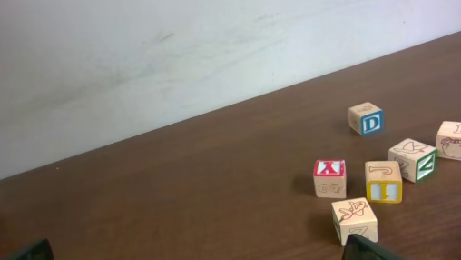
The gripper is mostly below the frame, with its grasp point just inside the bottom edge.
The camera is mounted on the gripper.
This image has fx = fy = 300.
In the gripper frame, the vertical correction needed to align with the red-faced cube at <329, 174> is 0.091 m down.
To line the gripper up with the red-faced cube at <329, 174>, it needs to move 0.138 m to the right.
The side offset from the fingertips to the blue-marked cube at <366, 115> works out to 0.217 m to the right.
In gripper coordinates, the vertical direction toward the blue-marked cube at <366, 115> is down.
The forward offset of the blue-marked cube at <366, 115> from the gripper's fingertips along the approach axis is 0.294 m.
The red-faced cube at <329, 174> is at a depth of 0.314 m.
